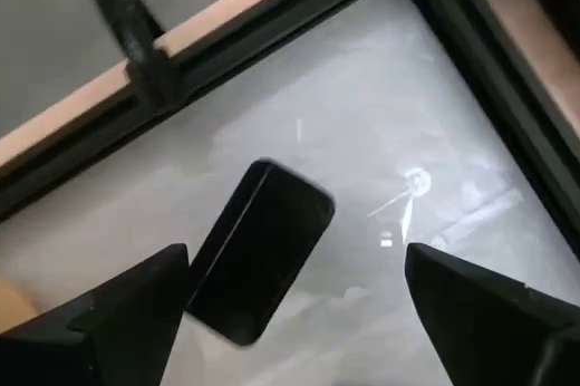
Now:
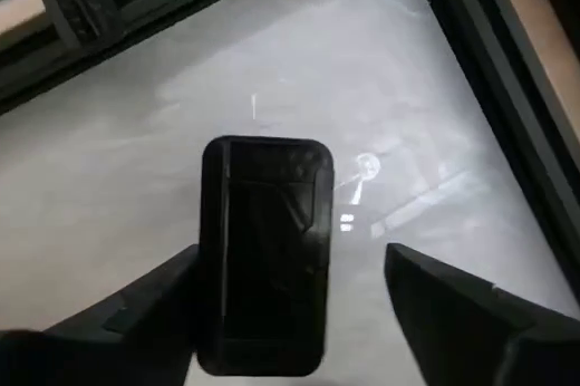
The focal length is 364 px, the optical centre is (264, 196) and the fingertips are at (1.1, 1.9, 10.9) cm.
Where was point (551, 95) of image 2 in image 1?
[560, 119]
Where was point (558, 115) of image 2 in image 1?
[568, 136]
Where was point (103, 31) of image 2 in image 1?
[169, 97]
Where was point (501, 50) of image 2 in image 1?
[509, 84]
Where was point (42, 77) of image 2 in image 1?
[124, 135]
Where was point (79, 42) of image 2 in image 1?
[152, 106]
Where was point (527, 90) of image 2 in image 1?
[537, 117]
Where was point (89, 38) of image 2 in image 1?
[160, 102]
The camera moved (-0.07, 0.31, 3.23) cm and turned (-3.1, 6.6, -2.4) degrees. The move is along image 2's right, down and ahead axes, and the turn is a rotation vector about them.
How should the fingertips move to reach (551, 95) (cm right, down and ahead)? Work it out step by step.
Match in image 1: (560, 119)
Lens distortion: small
With the camera's turn undone = (560, 119) rotated by (3.1, -6.6, 2.4) degrees = (502, 116)
Disparity in x = 502 - 551 = -49 px
Pixels from centre = 502 - 264 = 238 px
Depth = (focal length * move right - pixels from centre * move ahead) / disparity = (364 * (-0.07) - 238 * 3.23) / (-49) = (-25.48 - 768.74) / (-49) = -794.22 / (-49) = 16.2 cm
Right of the camera ≈ 13.0 cm
Down from the camera ≈ -4.6 cm
From the fingertips = (right, down, depth) - fingertips = (13.0, -4.6, 16.2) - (1.1, 1.9, 10.9) = (11.9, -6.5, 5.3) cm
Is that point where the fingertips would close? no
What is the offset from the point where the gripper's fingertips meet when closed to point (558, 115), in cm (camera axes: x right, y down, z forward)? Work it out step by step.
Match in image 1: (568, 136)
Lens distortion: small
With the camera's turn undone = (568, 136) rotated by (3.1, -6.6, 2.4) degrees = (507, 132)
Disparity in x = 507 - 558 = -51 px
Pixels from centre = 507 - 264 = 243 px
Depth = (focal length * move right - pixels from centre * move ahead) / disparity = (364 * (-0.07) - 243 * 3.23) / (-51) = (-25.48 - 784.89) / (-51) = -810.37 / (-51) = 15.9 cm
Right of the camera ≈ 13.0 cm
Down from the camera ≈ -3.6 cm
From the fingertips = (right, down, depth) - fingertips = (13.0, -3.6, 15.9) - (1.1, 1.9, 10.9) = (11.9, -5.5, 5.0) cm
Is that point where the fingertips would close? no
